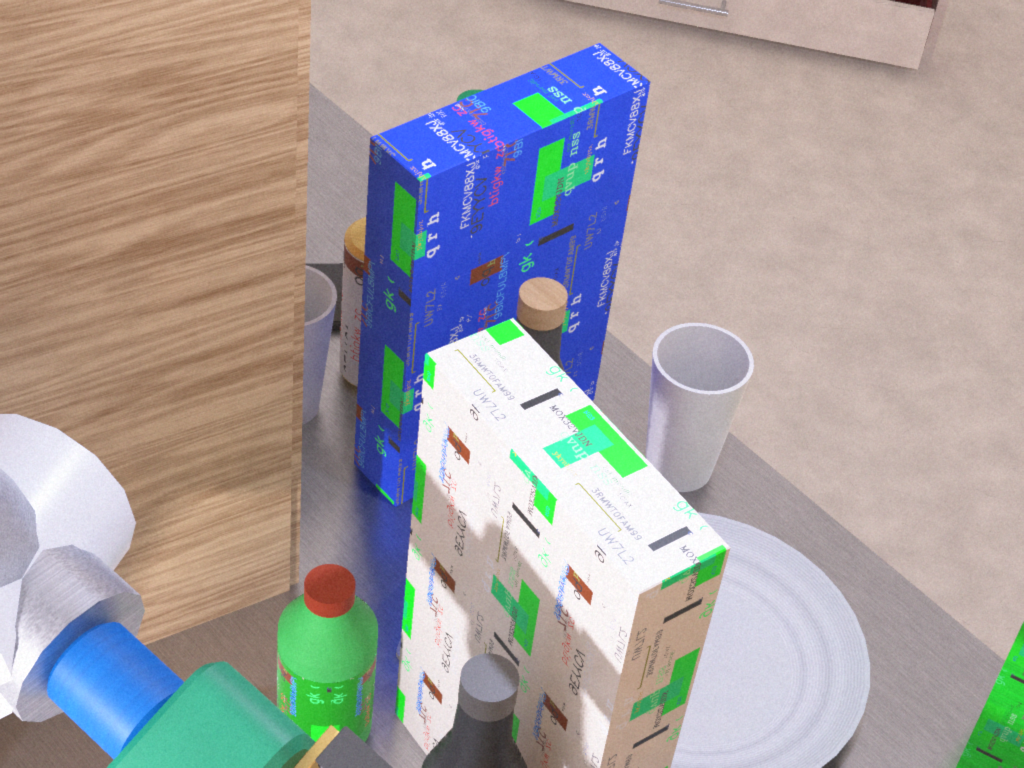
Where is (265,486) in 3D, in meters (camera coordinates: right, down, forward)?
(-0.155, 0.064, 1.179)

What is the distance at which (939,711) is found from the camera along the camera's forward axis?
1246 mm

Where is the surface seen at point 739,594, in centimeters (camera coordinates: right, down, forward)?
(15.7, 14.5, 129.4)

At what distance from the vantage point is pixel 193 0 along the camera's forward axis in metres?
0.903

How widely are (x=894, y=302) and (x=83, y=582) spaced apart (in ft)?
6.401

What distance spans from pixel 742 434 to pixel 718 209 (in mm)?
458

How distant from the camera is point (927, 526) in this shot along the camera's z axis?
2370 mm

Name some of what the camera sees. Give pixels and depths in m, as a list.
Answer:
- bottle (327, 655): 1.104 m

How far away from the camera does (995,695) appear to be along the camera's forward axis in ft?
3.718

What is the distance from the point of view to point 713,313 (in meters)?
2.615

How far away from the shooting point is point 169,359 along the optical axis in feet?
3.472

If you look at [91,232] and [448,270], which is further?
[448,270]

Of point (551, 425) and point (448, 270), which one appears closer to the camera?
point (551, 425)

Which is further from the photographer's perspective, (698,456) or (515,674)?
(698,456)

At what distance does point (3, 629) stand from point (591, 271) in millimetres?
567

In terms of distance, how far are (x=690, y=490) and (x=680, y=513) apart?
1.482ft

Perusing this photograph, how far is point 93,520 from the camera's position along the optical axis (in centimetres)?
90.8

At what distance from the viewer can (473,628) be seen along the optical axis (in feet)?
3.450
